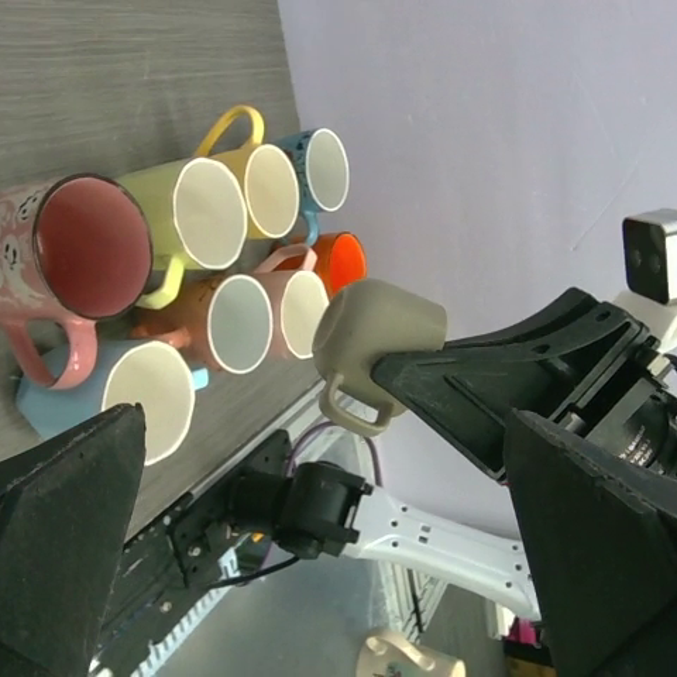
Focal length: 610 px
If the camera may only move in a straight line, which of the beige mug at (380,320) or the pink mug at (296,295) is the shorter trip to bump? The beige mug.
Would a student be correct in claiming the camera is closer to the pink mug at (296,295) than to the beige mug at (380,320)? No.
